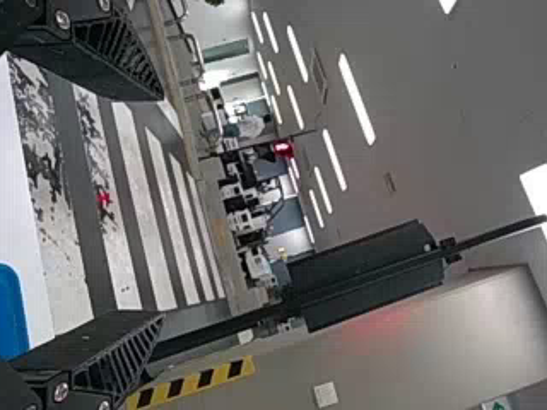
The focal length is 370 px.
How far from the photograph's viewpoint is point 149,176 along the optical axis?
4.23 meters

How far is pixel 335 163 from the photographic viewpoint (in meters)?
6.92

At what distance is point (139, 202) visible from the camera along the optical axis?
11.922ft

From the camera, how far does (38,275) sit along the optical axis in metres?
0.65

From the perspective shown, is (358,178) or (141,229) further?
(358,178)

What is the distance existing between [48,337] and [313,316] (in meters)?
1.26

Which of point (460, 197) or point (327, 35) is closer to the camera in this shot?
point (460, 197)

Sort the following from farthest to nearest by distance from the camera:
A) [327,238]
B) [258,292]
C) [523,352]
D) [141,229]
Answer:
[327,238], [258,292], [141,229], [523,352]

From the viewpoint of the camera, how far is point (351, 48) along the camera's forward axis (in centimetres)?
449.8

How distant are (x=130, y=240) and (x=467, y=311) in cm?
261.5

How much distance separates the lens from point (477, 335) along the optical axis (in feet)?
7.39

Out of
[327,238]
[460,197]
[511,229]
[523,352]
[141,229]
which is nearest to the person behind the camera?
[511,229]

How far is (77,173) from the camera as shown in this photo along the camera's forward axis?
259.8 cm

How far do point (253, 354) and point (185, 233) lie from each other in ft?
9.92

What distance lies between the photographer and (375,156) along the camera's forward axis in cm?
476.9

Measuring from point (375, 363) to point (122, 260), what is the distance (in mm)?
1957

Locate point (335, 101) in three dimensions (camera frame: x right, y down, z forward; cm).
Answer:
(99.8, -164.9, 584.2)

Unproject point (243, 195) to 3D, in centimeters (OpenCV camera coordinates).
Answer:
(-76.4, -24.9, 981.4)

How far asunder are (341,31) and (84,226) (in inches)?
152.03

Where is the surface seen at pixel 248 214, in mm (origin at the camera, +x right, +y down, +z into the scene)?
(-634, 245, 9856)

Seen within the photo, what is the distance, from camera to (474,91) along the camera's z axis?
2404 millimetres

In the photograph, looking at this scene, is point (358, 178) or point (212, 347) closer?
point (212, 347)

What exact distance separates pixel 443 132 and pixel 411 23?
954 millimetres
